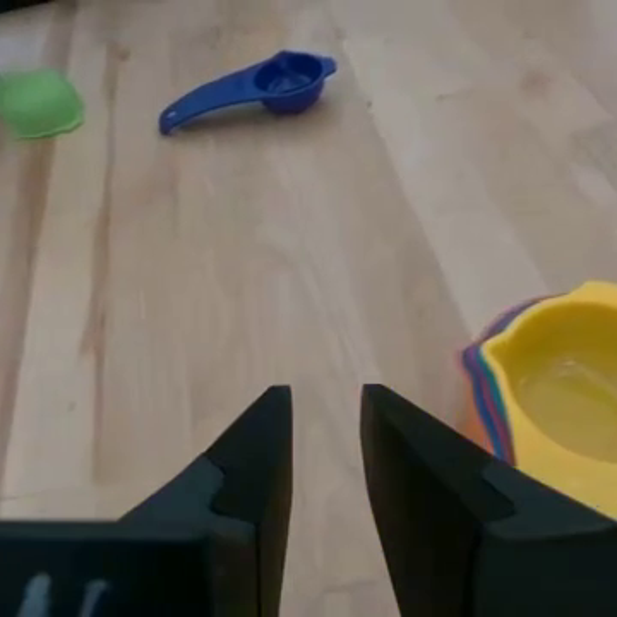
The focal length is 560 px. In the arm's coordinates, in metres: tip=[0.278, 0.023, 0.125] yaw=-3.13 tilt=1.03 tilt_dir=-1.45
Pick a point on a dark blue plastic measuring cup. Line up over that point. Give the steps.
Dark blue plastic measuring cup: at (280, 83)
Spot straight below the gripper: (358, 567)
Gap right in the image ≈ -0.022 m
Gap up in the image ≈ 0.314 m
Image right, in the arm's axes = (cos(yaw), sin(yaw)) = (cos(-3.13), sin(-3.13)) = (-1.000, -0.012)
Image up, in the arm's axes = (-sin(yaw), cos(yaw)) = (0.012, -1.000)
Move = gap right × image right + gap up × image up = -0.022 × (-1.000, -0.012) + 0.314 × (0.012, -1.000) = (0.026, -0.314) m
Goal = tip + move = (0.278, 0.023) + (0.026, -0.314) = (0.304, -0.291) m
Length of the move = √(0.026² + (-0.314)²) = 0.315 m
Already lined up (within 0.02 m)? 0.315 ≥ 0.02, so no
